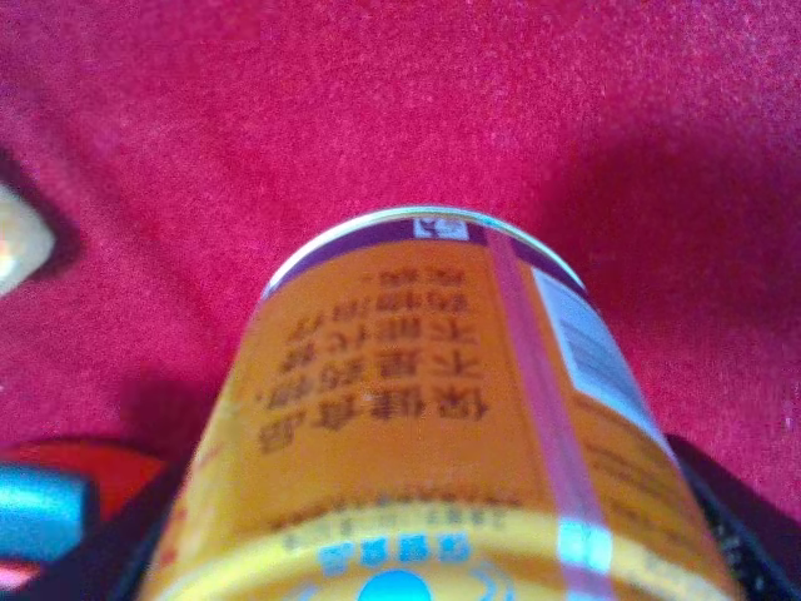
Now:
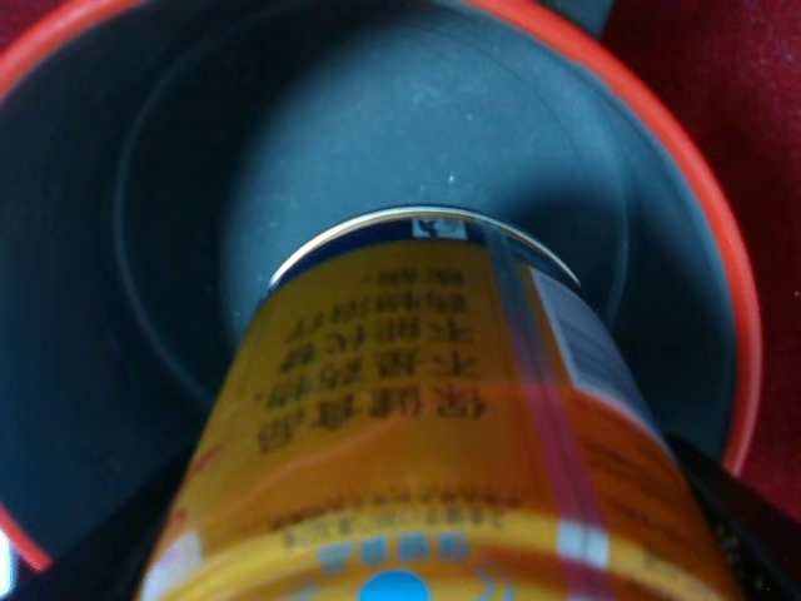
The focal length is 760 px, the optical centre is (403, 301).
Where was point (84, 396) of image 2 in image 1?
out of view
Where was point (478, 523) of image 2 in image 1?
moved
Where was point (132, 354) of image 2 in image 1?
out of view
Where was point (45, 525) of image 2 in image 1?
out of view
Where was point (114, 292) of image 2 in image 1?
out of view
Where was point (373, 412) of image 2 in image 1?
moved
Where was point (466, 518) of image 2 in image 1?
moved
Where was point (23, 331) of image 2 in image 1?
out of view
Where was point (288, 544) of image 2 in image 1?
moved
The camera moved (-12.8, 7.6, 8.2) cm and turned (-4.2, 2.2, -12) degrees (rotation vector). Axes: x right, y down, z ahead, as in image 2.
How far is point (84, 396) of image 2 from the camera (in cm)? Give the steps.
Same point in image 1: out of view, so can't triangulate
Depth by eye ≈ 17.8 cm
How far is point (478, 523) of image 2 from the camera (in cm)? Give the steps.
Same point in image 1: it moved, so can't triangulate
Depth by eye ≈ 6.5 cm
